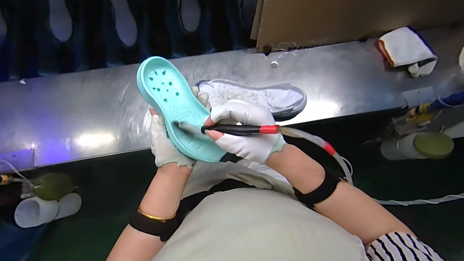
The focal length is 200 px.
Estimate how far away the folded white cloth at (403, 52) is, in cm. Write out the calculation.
Edge pixels: (388, 32), (426, 75)
Real size ≈ 15.2 cm
Size in pixels = √((426 − 388)² + (75 − 32)²) = 57 px
Distance from the camera = focal length × real size ÷ size in pixels = 200 × 15.2 ÷ 57 = 53.3 cm
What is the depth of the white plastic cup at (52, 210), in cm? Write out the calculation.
Edge pixels: (13, 217), (81, 200)
Real size ≈ 19.5 cm
Size in pixels = √((81 − 13)² + (217 − 200)²) = 70 px
Distance from the camera = focal length × real size ÷ size in pixels = 200 × 19.5 ÷ 70 = 55.7 cm
